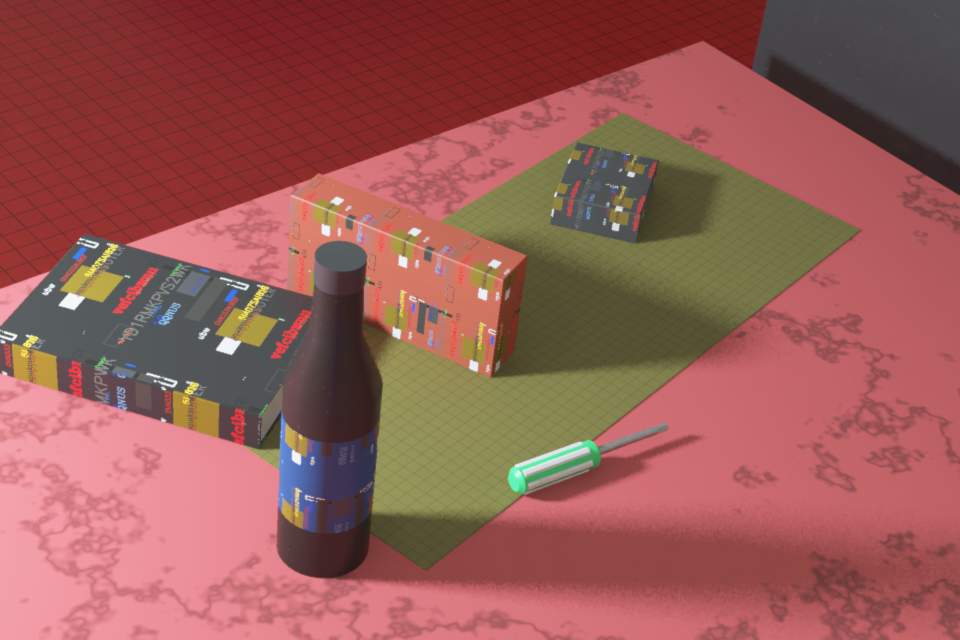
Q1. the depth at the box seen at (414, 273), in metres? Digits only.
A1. 1.28

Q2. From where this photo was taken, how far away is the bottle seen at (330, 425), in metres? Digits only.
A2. 1.05

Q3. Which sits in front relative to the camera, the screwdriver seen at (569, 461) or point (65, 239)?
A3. screwdriver seen at (569, 461)

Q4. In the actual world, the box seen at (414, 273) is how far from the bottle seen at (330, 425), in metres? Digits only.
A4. 0.26

